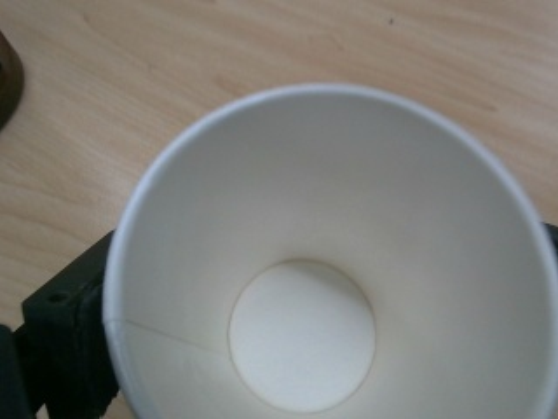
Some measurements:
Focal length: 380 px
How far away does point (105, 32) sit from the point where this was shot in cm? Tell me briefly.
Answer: 21.7 centimeters, roughly.
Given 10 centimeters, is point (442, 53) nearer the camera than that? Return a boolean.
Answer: False
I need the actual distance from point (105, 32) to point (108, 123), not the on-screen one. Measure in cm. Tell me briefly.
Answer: My estimate is 6.5 centimeters.
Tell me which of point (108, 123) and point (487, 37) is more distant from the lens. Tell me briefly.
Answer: Point (487, 37) is deeper.
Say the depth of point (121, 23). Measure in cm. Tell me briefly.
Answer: Around 22.0 centimeters.
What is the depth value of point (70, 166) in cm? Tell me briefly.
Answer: 17.8 centimeters.
